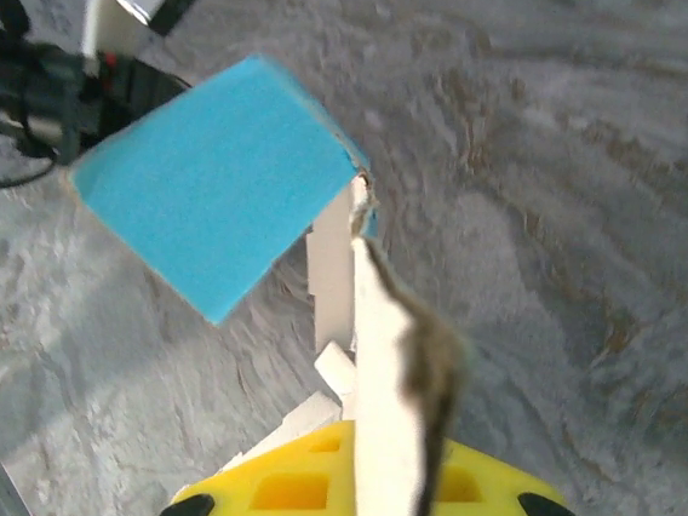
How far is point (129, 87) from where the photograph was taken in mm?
260

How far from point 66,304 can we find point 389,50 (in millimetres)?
433

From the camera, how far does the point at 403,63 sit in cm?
49.7

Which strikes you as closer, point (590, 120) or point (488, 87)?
point (590, 120)

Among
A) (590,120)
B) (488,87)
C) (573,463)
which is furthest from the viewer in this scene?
(488,87)

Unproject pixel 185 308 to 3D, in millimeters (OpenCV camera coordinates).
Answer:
(-142, 45, 430)

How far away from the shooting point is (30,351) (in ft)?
1.54

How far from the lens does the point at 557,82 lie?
0.41 m

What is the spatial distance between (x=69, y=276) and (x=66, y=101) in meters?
0.31

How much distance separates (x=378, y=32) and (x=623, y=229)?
1.167 feet

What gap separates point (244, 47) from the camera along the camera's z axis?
620 mm

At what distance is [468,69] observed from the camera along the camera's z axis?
0.46 meters

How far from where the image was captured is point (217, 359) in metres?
0.39

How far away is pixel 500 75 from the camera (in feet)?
1.45

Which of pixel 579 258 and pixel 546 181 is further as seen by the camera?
pixel 546 181

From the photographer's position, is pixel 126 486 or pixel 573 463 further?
pixel 126 486

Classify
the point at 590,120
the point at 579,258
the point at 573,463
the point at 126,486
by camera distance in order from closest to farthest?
the point at 573,463, the point at 579,258, the point at 126,486, the point at 590,120

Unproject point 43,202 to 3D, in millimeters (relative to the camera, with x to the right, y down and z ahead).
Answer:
(-373, -68, 595)

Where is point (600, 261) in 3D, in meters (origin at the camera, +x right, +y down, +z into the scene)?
(0.179, 0.002, 0.323)

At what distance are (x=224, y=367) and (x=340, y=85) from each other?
1.047 feet

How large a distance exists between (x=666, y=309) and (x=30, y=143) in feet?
1.30

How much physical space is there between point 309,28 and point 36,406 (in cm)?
50.7

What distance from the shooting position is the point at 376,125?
465 millimetres
